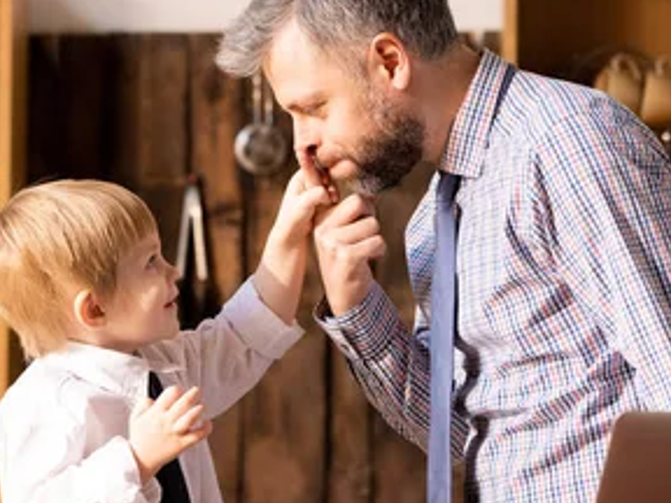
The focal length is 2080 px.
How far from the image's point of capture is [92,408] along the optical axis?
2379 millimetres

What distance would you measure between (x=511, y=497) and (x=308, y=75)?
58 centimetres

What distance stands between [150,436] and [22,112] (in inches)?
101

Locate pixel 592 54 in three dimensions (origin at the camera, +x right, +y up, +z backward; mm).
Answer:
(556, 426, -4523)

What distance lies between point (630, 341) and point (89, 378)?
659 millimetres

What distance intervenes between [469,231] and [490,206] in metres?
0.06

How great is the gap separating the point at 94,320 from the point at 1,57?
6.49 feet

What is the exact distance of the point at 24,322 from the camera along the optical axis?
255 centimetres

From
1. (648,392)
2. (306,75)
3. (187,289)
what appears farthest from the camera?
(187,289)

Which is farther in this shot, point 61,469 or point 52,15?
point 52,15

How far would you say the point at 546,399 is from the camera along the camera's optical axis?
7.74 feet

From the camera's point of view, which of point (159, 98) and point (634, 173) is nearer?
point (634, 173)

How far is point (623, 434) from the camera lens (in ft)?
5.30

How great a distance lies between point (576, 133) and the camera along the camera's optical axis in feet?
7.61

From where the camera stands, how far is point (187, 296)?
450 cm

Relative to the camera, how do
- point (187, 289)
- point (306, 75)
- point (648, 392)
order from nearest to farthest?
1. point (648, 392)
2. point (306, 75)
3. point (187, 289)

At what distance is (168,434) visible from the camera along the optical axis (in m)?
2.08

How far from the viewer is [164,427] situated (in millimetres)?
2083

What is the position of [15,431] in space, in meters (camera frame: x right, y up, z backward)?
(-0.36, -0.20, -2.35)

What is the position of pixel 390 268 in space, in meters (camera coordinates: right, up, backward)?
(0.12, -0.04, -4.54)

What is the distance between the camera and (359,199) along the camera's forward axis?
2499mm

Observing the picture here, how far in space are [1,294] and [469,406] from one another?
0.60 meters

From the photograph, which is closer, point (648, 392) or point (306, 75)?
point (648, 392)
